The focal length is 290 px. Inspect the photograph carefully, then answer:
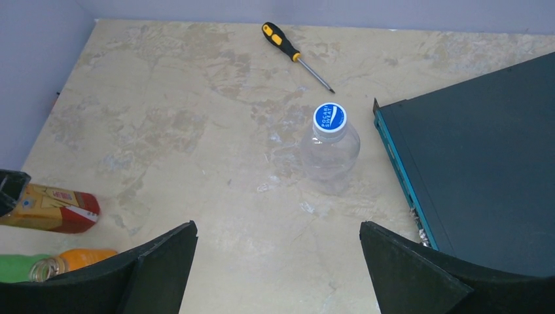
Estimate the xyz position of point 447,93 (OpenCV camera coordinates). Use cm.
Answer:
(23.7, -9.6, 40.3)

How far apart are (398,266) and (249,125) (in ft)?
1.42

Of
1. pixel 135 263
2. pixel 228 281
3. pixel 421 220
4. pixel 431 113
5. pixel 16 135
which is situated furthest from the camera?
pixel 16 135

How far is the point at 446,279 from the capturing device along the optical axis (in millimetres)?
72

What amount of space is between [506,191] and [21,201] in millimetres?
647

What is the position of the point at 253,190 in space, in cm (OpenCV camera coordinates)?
(-4.7, 5.0, 46.8)

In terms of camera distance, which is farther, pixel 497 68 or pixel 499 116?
pixel 497 68

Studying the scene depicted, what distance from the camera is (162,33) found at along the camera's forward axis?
635mm

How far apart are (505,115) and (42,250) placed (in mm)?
791

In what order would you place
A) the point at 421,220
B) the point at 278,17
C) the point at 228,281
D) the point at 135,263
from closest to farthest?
the point at 135,263 < the point at 421,220 < the point at 228,281 < the point at 278,17

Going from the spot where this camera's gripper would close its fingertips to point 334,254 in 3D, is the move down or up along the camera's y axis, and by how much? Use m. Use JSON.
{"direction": "down", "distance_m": 0.099}

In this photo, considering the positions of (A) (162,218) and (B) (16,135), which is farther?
(B) (16,135)

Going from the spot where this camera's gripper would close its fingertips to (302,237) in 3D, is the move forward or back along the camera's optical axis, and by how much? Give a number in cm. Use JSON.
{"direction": "forward", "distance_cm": 28.1}

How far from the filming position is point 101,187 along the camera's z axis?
1.763 ft

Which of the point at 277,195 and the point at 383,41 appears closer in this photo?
the point at 277,195

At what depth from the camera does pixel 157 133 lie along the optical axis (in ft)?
1.80

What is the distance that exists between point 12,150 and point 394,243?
2.596 ft

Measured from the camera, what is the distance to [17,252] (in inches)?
20.94

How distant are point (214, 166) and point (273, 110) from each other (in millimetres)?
143

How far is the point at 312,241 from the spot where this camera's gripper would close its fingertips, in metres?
0.29

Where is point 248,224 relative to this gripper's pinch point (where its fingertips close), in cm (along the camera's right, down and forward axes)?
(-5.2, 6.6, 30.5)

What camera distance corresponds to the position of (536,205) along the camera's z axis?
0.34m

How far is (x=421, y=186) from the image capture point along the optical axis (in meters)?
0.37

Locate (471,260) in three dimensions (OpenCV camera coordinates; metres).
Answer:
(0.225, 0.119, 0.334)

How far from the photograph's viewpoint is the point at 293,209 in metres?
0.44

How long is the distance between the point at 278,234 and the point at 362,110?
24.2 cm

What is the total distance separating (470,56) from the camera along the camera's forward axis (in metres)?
0.46
